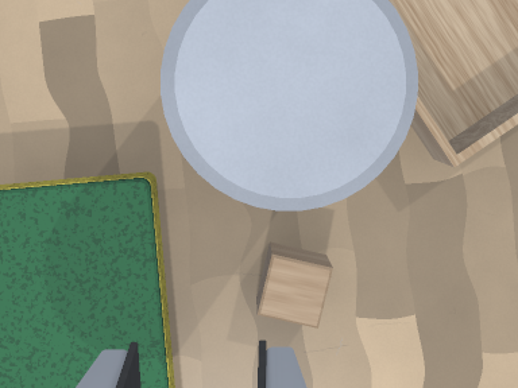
- Measure how far the sponge at 61,295 is from the gripper's fingertips.
- 20.4 cm
- How far is the block at 293,284 in front of your fingers, counting only the direction they point?
- 17.8 cm
- For alignment with the block at 293,284, is a left correction of the hand required? Yes or no?
- no
- how far left or right do the fingers have to go to be in line with the can
- right by 1.3 cm
- What left-right shift would put the TCP in line with the spot at pixel 478,354?
- right by 9.7 cm
- Distance from the jaw tips to the can along the approach axis?
- 9.9 cm
